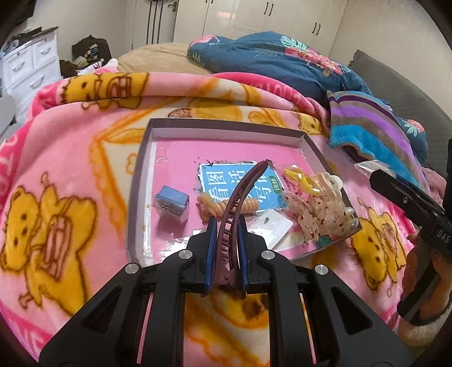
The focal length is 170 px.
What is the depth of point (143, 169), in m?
0.209
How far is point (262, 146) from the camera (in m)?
0.324
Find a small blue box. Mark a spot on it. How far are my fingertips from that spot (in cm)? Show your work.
Where the fingertips would meet: pixel (225, 225), depth ≈ 13.1 cm
Small blue box: pixel (173, 203), depth ≈ 16.1 cm
Forward = object depth − fingertip depth = 16.1 − 13.1 = 3.0 cm
Right of the fingertips ≈ -5.0 cm
Down from the fingertips ≈ -1.3 cm
Total distance = √(forward² + right² + down²) = √(3.0² + (-5.0)² + (-1.3)²) = 6.0 cm
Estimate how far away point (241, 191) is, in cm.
12.3
